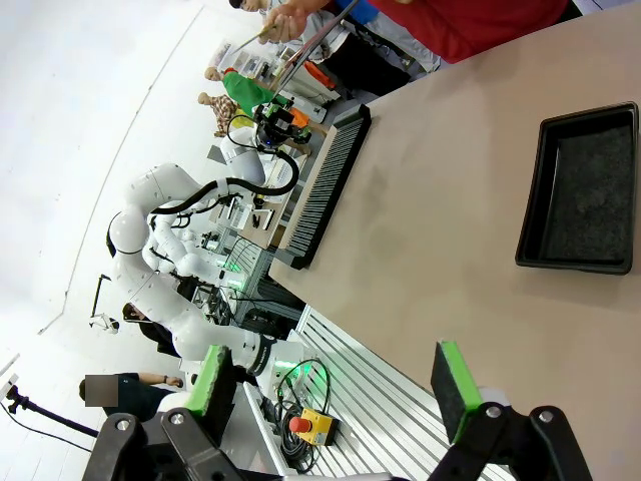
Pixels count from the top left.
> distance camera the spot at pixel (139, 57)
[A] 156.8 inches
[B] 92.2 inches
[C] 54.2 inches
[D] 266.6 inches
A
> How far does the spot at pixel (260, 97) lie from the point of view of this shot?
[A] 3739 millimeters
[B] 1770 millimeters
A
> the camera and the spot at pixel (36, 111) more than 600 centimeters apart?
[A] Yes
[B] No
B
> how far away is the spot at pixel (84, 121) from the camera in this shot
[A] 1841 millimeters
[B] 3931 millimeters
B
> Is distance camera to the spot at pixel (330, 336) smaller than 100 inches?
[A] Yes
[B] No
A
